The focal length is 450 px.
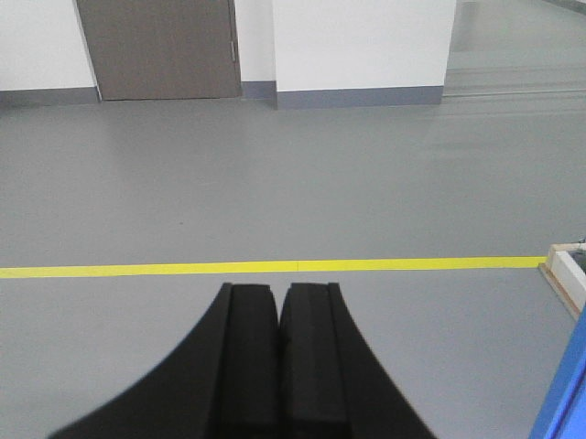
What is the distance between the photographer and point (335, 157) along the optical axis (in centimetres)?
210.8

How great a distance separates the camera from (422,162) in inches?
79.49

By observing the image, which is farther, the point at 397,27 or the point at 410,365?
the point at 397,27

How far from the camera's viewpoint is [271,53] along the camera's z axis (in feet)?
8.937

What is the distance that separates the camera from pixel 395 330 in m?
1.223

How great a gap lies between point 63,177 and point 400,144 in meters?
1.574

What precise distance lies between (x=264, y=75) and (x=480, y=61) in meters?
1.261

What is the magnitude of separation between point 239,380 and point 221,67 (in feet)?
9.330

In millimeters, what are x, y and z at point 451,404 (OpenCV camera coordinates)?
(385, 466, 1038)

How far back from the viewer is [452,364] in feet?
3.700

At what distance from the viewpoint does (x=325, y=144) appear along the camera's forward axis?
2231mm

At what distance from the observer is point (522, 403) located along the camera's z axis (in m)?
1.030

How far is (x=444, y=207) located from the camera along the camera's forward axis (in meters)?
1.715

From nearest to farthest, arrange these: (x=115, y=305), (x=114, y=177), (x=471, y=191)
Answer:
1. (x=115, y=305)
2. (x=471, y=191)
3. (x=114, y=177)

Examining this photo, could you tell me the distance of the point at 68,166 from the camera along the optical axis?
2.178 metres

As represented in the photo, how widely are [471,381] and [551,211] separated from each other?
865 mm

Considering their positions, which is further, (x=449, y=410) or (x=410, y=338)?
(x=410, y=338)

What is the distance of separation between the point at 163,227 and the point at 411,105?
1.625 meters

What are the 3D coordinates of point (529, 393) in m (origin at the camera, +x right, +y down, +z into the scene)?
(0.569, 0.447, 1.051)

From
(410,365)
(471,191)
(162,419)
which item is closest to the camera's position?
(162,419)

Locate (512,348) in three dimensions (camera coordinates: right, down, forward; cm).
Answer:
(58.2, 37.8, 115.7)

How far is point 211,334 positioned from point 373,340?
1.171 metres

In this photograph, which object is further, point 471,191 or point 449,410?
point 471,191
